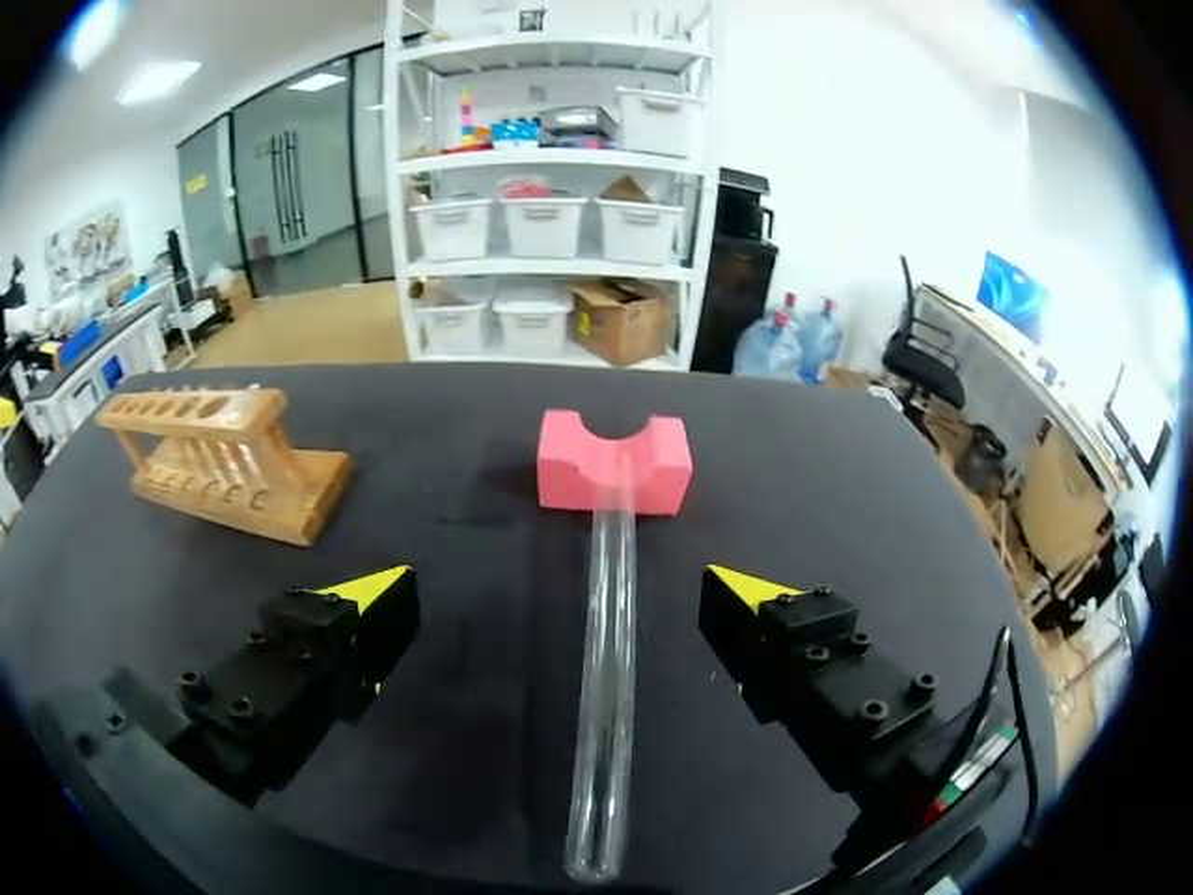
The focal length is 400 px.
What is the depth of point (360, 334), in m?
2.19
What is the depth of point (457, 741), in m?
0.12
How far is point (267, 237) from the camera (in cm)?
269.7
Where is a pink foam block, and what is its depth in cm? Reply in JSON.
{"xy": [582, 465], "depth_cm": 20.3}
